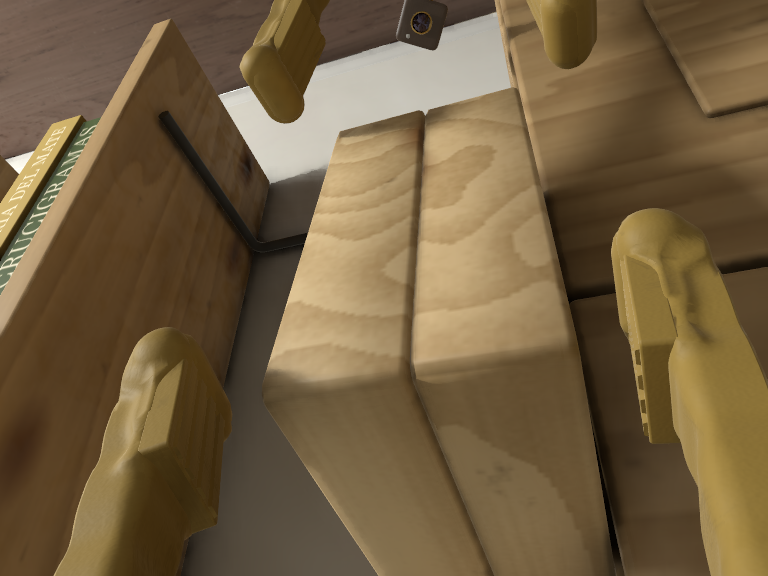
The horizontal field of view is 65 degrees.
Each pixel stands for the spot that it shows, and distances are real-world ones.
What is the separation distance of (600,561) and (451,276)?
0.310ft

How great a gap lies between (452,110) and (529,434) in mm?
128

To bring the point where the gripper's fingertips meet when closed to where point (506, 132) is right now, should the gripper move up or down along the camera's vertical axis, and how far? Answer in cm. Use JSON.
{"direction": "up", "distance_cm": 5.9}

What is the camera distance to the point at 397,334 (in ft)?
0.444

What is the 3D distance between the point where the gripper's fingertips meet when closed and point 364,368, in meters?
0.013

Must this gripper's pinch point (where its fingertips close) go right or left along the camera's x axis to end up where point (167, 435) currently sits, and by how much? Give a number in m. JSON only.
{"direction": "left", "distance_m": 0.043}

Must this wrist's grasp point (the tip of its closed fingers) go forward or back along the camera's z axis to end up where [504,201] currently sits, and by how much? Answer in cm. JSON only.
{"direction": "forward", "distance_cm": 2.9}

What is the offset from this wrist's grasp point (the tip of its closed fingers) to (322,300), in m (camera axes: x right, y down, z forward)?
(-0.020, -0.006, 0.019)

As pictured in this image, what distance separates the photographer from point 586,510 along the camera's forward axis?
15.4cm

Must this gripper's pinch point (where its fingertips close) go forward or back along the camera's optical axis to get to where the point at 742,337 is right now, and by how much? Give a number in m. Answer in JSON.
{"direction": "back", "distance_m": 0.047}

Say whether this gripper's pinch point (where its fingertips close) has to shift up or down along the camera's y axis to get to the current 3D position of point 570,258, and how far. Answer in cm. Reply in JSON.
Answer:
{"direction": "up", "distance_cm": 2.0}

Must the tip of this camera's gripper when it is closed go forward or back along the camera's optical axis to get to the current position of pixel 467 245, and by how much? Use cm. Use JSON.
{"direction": "forward", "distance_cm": 1.9}

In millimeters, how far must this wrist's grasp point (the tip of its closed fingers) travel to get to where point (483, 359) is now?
20

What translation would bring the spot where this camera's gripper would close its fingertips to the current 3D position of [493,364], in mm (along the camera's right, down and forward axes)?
(18, 7, -12)

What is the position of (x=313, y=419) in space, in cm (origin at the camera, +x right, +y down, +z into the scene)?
(-1.6, 3.0, 13.8)

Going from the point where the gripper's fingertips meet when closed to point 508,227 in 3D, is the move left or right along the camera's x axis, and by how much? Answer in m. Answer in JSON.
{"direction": "right", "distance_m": 0.027}

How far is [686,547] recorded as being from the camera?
0.498 ft

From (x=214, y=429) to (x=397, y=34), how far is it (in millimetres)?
264

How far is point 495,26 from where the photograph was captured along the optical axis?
75.7 centimetres

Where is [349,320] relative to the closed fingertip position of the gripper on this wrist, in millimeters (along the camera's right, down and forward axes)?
(-13, -1, 9)
